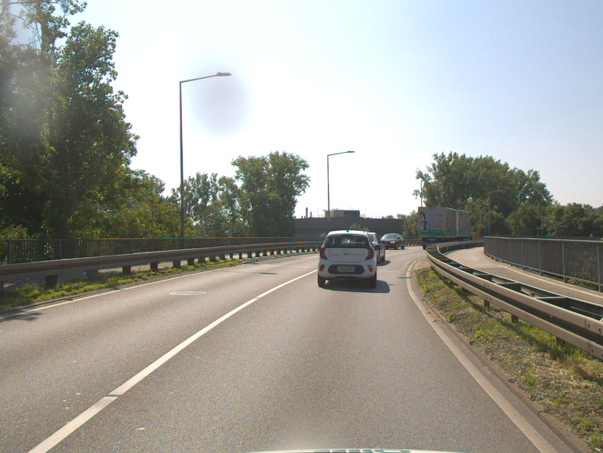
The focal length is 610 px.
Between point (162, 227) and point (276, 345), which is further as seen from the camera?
point (162, 227)

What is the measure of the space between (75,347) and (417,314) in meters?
5.76

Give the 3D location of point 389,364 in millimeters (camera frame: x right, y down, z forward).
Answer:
(982, 1463, 6766)

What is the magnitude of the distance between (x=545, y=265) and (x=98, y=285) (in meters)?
11.8

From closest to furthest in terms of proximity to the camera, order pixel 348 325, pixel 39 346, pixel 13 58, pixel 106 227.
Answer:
pixel 39 346 < pixel 348 325 < pixel 13 58 < pixel 106 227

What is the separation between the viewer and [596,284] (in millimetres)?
13216

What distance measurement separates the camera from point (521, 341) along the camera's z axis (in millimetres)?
7169

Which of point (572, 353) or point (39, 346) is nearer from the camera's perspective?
point (572, 353)

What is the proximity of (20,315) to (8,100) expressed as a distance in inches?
257

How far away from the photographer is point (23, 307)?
11.2 meters

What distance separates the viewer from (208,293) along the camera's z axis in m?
13.9

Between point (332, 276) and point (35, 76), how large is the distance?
9194mm

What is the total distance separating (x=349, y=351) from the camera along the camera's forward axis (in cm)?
753

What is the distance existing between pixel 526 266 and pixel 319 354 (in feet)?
46.5

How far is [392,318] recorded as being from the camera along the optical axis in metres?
10.4

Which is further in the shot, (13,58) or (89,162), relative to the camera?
(89,162)

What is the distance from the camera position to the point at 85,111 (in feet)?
65.5

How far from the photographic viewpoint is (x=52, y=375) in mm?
6327

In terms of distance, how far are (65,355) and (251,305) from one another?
4860mm

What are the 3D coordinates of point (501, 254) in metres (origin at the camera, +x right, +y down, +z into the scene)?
(8.29, 1.10, 24.92)

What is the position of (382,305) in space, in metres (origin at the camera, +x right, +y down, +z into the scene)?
(1.64, 1.51, 12.19)

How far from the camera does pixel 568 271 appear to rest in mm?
14561

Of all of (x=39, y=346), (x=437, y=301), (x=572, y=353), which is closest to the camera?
(x=572, y=353)
